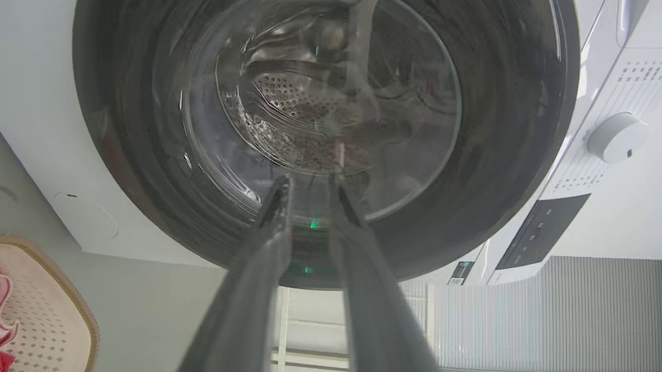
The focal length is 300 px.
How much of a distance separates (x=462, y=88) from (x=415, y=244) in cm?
20.9

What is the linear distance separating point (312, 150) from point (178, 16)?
0.719 feet

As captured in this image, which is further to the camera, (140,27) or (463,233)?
(463,233)

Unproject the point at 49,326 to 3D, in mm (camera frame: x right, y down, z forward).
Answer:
(-417, 212, 418)

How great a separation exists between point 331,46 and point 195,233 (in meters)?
0.303

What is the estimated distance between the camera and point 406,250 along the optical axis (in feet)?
1.360

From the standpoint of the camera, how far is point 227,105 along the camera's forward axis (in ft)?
1.204

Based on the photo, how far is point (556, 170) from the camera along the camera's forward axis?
1.250ft

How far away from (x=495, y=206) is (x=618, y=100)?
17.9cm

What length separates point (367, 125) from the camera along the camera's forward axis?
0.378 metres

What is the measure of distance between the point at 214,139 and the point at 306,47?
0.166 m

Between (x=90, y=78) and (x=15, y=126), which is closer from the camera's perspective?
(x=90, y=78)

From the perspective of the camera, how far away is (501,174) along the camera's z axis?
0.328m

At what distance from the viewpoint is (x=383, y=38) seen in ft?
0.977

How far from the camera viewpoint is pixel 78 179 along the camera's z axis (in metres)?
0.441

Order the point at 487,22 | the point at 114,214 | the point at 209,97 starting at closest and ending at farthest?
1. the point at 487,22
2. the point at 209,97
3. the point at 114,214

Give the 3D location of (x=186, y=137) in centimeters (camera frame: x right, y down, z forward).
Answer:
(-17.7, -5.9, 35.5)

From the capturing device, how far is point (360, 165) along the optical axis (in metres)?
0.411

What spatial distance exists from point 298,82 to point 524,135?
24.8 cm

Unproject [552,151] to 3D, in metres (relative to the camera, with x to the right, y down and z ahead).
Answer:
(0.221, -0.034, 0.300)

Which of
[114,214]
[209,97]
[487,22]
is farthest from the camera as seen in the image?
[114,214]

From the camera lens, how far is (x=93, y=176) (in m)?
0.435

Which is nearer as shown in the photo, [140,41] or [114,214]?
[140,41]
